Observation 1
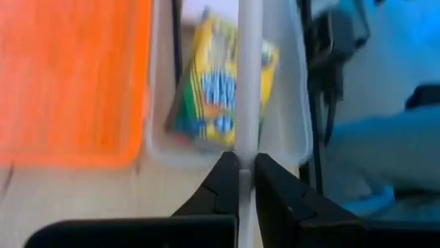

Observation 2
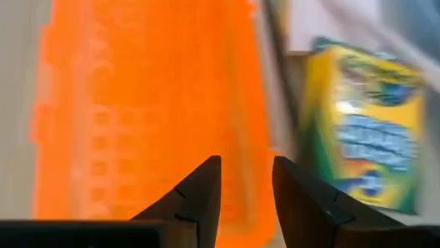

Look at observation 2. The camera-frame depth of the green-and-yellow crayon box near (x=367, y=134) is 16 centimetres.
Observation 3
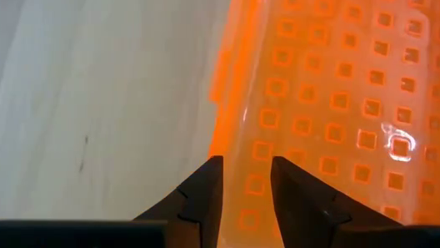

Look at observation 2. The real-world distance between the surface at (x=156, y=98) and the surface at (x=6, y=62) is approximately 13 centimetres.
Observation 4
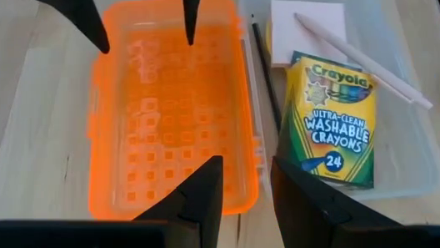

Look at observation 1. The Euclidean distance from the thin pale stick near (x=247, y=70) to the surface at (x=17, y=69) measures 20 centimetres.
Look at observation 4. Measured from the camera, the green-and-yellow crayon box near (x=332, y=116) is 21 centimetres away.
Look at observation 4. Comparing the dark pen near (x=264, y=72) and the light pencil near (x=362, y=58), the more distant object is the dark pen.
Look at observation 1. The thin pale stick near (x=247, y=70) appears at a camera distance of 10 centimetres.
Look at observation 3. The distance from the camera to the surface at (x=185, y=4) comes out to 17 centimetres.
